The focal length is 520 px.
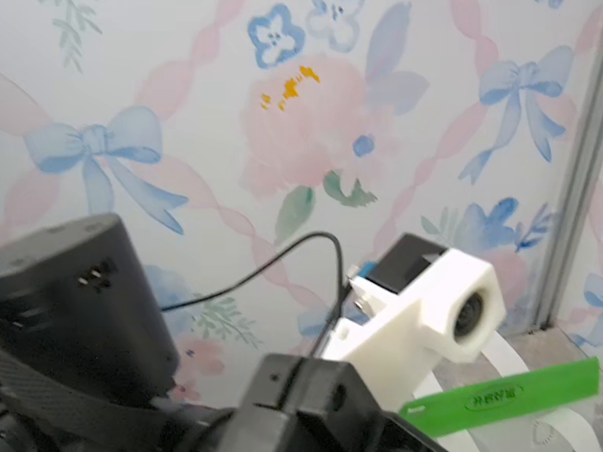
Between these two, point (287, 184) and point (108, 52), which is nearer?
point (108, 52)

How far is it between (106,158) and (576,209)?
0.69 metres

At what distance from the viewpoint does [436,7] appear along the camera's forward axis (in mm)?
649

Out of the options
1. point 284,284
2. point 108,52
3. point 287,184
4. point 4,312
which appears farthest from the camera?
point 284,284

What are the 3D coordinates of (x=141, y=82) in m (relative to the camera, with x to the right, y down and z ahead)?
(-0.168, -0.136, 0.601)

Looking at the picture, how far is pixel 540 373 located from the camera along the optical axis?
1.293ft

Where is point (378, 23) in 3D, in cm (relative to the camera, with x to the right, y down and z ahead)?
(9.2, -21.1, 63.7)

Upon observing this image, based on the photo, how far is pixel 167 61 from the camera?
599mm

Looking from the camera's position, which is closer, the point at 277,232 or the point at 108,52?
the point at 108,52

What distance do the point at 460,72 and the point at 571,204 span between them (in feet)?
0.98

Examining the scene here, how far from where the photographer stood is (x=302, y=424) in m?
0.14

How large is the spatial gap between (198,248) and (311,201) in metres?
0.16

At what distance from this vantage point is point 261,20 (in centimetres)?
60.4

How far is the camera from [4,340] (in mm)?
171

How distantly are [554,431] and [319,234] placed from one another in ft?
1.36

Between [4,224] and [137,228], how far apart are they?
140 millimetres

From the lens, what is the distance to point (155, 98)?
2.000ft

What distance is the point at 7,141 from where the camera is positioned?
595mm

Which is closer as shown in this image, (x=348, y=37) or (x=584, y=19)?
(x=348, y=37)

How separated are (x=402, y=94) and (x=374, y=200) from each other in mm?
134

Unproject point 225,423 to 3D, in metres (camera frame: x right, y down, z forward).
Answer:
(-0.027, 0.066, 0.178)

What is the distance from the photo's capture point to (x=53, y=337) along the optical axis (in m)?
0.17

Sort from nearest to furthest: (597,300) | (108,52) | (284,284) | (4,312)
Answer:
(4,312) < (108,52) < (284,284) < (597,300)
